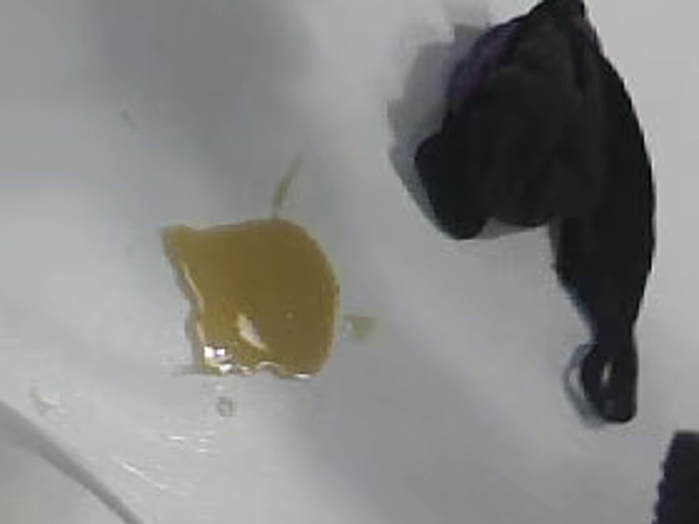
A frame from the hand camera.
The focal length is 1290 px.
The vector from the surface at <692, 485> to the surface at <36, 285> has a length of 9 inches.
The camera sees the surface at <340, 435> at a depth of 14 inches.
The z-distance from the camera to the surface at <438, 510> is 15 inches.
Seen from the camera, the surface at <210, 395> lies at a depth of 13 inches.
